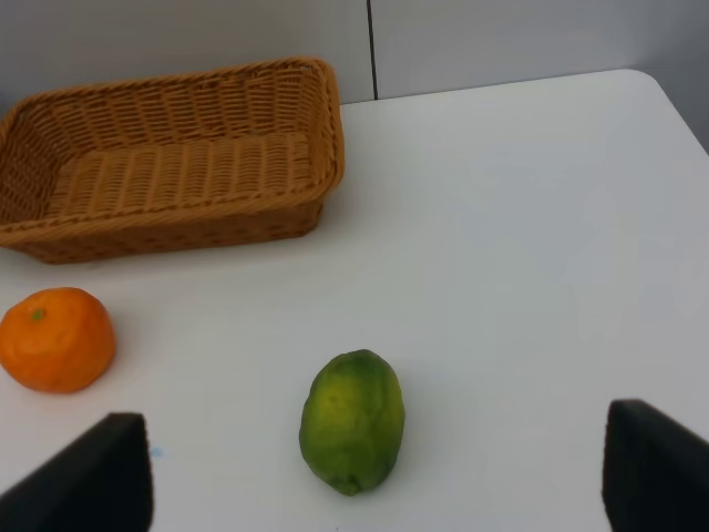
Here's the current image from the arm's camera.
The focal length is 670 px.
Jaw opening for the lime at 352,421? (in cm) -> 5.9
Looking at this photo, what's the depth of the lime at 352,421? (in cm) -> 36.1
